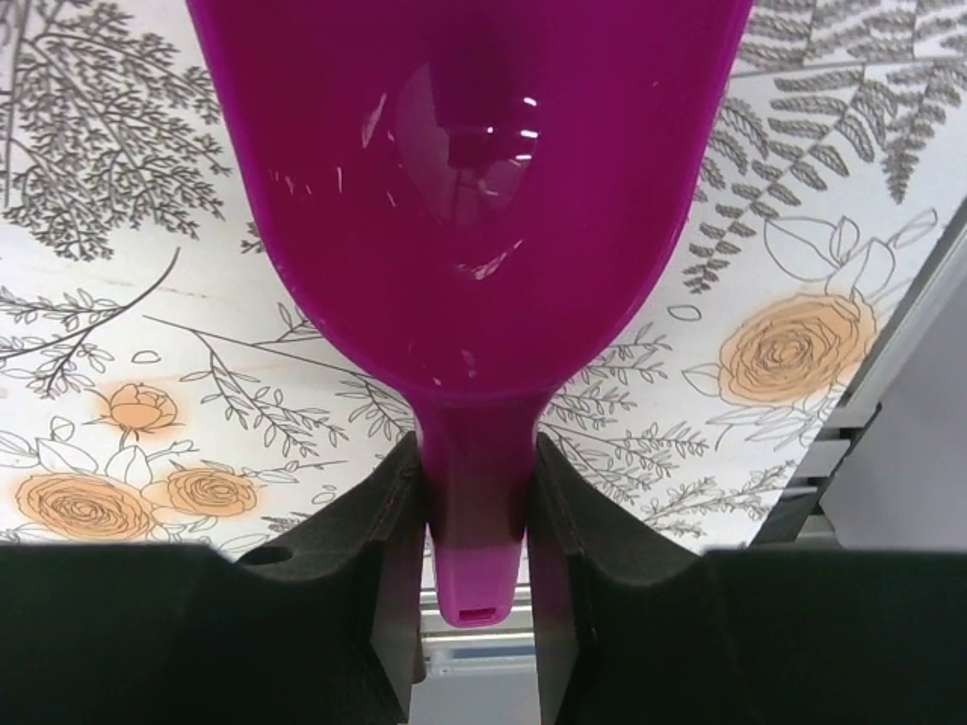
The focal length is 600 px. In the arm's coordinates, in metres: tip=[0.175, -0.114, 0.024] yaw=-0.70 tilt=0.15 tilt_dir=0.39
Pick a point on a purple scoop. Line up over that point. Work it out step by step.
Purple scoop: at (469, 169)
Where the gripper would land: (478, 445)
Gap right in the image ≈ -0.001 m
Gap up in the image ≈ 0.080 m
Image right, in the arm's axes = (cos(yaw), sin(yaw)) = (cos(-0.70), sin(-0.70)) = (0.765, -0.644)
Image up, in the arm's axes = (-sin(yaw), cos(yaw)) = (0.644, 0.765)
Move = gap right · image right + gap up · image up = -0.001 · (0.765, -0.644) + 0.080 · (0.644, 0.765) = (0.051, 0.062) m
New position = tip + move = (0.175, -0.114) + (0.051, 0.062) = (0.226, -0.052) m
Length of the move = √(0.051² + 0.062²) = 0.080 m
Lined up before the move (within 0.02 m)? 0.080 ≥ 0.02, so no
